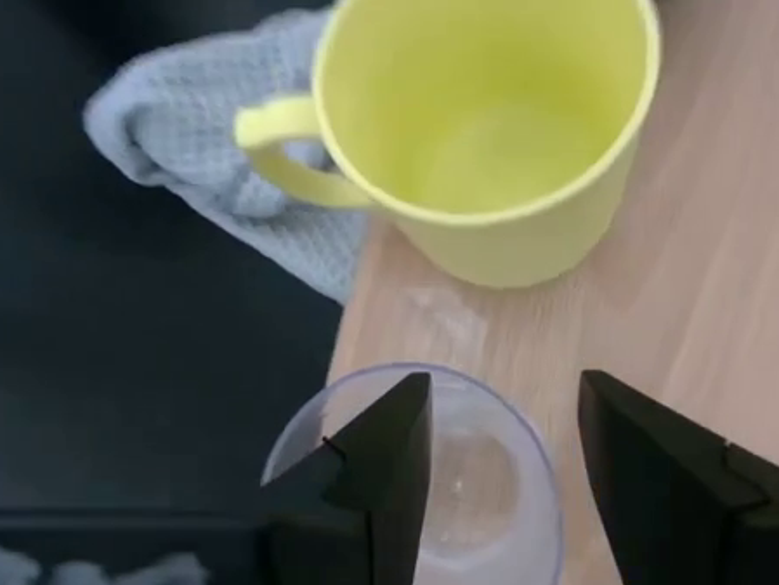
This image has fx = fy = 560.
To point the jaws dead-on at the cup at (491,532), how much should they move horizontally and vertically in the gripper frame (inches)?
Right 0.2 inches and down 3.6 inches.
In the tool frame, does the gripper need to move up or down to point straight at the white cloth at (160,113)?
Up.
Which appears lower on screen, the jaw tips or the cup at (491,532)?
The cup at (491,532).
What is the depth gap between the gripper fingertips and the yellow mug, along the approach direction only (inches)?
5.1 inches.
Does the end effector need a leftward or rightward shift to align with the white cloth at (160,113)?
Left.
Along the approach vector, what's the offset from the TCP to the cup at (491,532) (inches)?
2.4 inches.
